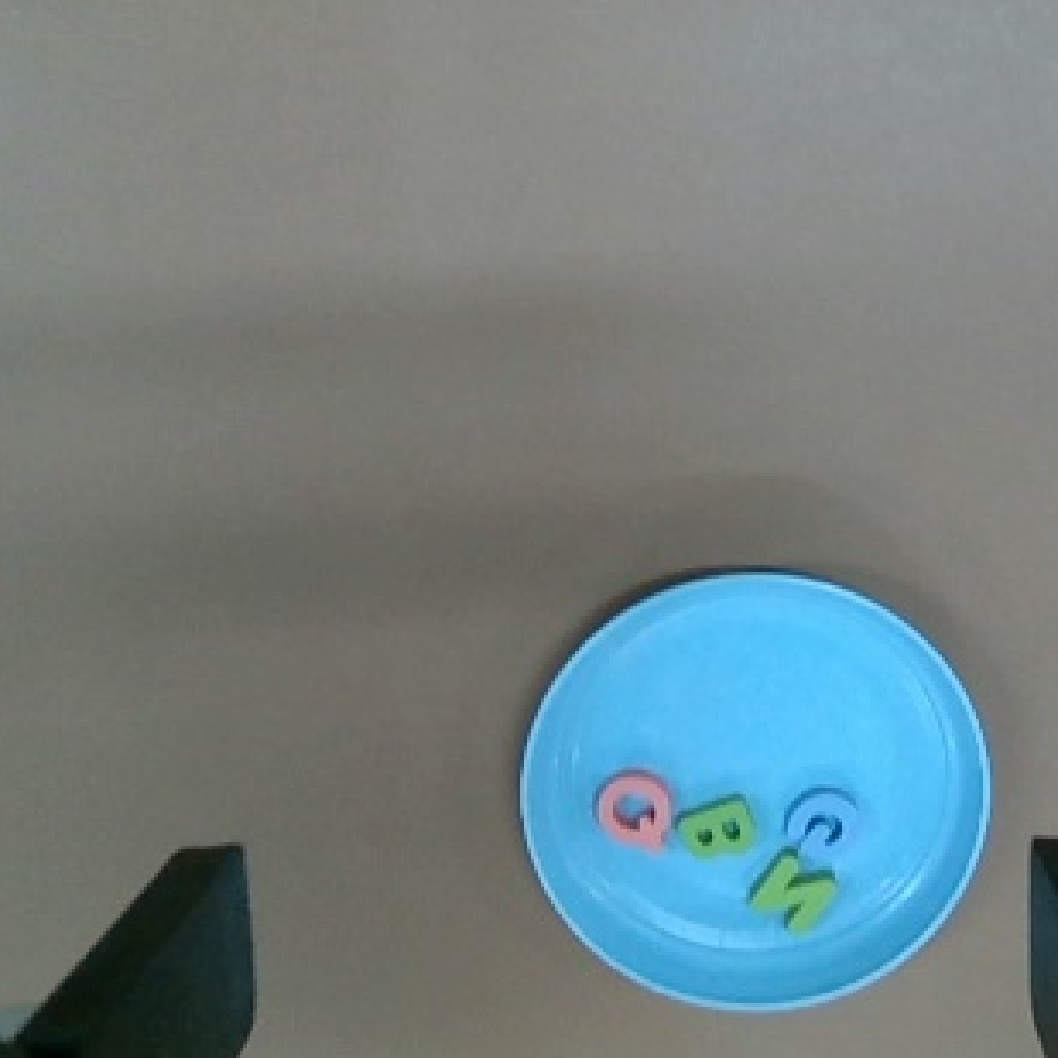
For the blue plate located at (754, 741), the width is 199 mm.
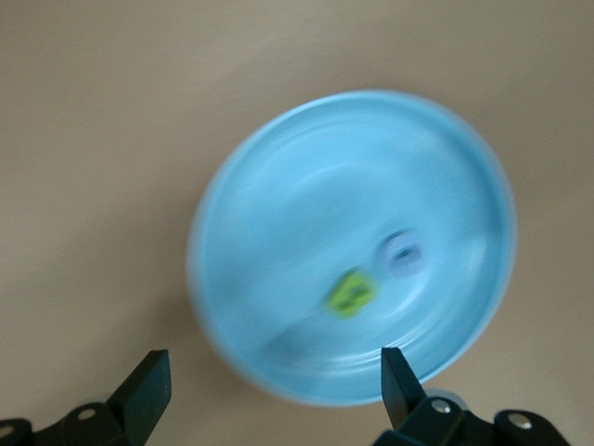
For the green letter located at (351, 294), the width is 32 mm.
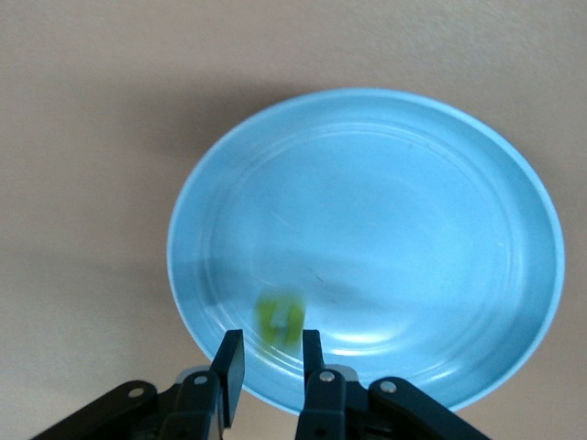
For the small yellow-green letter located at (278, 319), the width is 29 mm.
